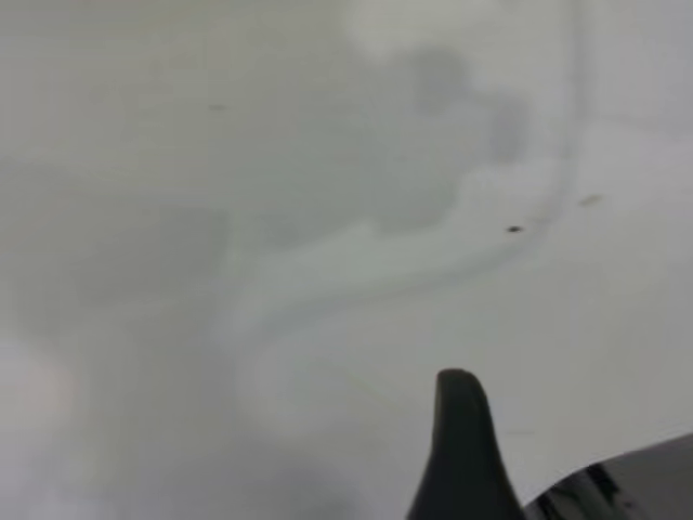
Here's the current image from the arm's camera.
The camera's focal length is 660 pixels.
Prompt: Work out which of the surface at column 325, row 60 and the surface at column 326, row 426 is closer to the camera.
Response: surface at column 325, row 60

Prompt: What distance is the surface at column 331, row 60 from the camera at? Use millimetres.
Response: 188

Prompt: Report the depth value at the surface at column 324, row 106. Use millimetres.
Response: 194

Prompt: Please estimate how far the surface at column 331, row 60 lies from the surface at column 324, row 106. Use millimetres.
Response: 13

Prompt: Which is the far one, the surface at column 643, row 438 or the surface at column 259, row 77?
Response: surface at column 643, row 438

Prompt: Work out how far the surface at column 646, row 347 is from the camera's viewpoint. Use millimetres.
Response: 276

Prompt: How far would I have to move to get from the surface at column 646, row 347 to the surface at column 643, row 438 in a straight line? Use millimetres.
Response: 55

